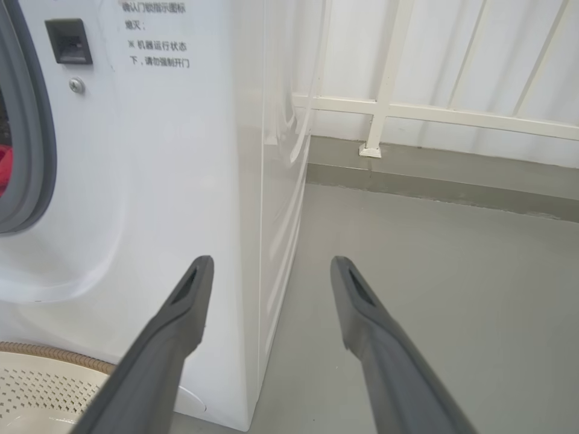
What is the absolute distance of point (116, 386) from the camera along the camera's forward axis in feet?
0.182

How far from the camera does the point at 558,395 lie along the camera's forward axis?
1.629ft

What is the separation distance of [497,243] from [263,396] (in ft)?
2.498

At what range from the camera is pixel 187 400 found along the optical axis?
35.4 cm

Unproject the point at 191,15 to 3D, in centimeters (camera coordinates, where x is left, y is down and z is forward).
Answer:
(4.1, -8.3, 12.4)

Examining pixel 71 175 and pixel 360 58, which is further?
pixel 360 58

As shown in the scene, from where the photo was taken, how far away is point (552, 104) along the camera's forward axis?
3.309ft

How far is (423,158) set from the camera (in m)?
1.119

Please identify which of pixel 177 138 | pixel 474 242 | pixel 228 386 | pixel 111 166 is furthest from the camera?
pixel 474 242

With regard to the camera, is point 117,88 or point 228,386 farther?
point 228,386

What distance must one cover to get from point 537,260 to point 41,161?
1.036 meters

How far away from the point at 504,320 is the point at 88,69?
78.8 cm

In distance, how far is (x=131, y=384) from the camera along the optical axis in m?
0.056

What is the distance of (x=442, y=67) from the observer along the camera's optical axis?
3.468ft

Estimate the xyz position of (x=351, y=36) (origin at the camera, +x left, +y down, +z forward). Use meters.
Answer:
(-0.202, -0.593, 1.033)

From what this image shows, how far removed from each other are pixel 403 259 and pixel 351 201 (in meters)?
0.278

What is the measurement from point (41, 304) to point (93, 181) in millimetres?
189

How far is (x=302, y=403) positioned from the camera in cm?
44.8

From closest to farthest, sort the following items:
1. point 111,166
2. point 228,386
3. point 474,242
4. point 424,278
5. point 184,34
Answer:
point 184,34
point 111,166
point 228,386
point 424,278
point 474,242

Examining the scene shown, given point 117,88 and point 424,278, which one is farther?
point 424,278

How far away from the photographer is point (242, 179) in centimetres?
17.2

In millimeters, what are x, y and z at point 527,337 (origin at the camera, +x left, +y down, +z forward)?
(-473, 240, 596)

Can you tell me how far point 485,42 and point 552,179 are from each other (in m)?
0.503
